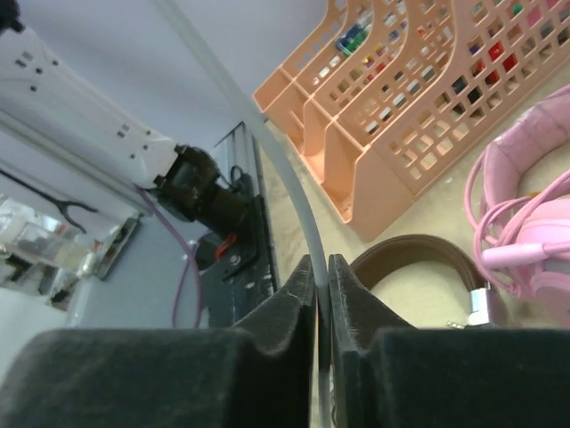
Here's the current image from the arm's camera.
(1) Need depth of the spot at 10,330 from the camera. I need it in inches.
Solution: about 101.7 inches
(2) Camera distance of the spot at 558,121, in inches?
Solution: about 11.1 inches
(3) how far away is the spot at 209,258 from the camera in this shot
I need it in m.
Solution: about 0.602 metres
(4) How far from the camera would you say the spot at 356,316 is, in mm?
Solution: about 83 millimetres
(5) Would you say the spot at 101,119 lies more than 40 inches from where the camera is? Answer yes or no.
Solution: no
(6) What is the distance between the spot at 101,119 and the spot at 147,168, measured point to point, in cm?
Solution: about 7.2 centimetres
